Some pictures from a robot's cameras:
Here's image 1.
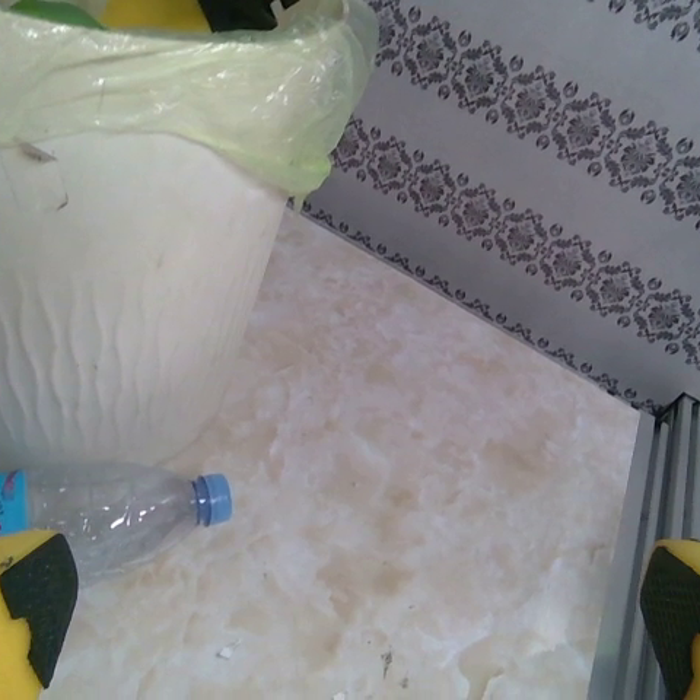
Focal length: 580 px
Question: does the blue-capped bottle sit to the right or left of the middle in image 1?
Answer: Left

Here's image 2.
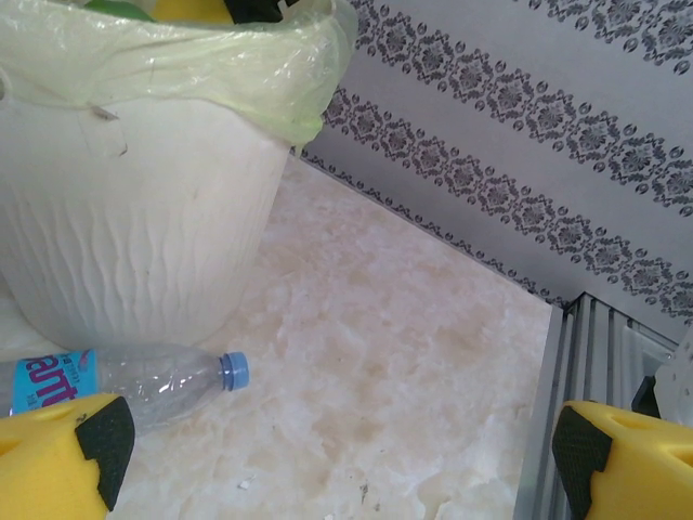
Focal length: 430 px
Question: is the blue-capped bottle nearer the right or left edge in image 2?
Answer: Left

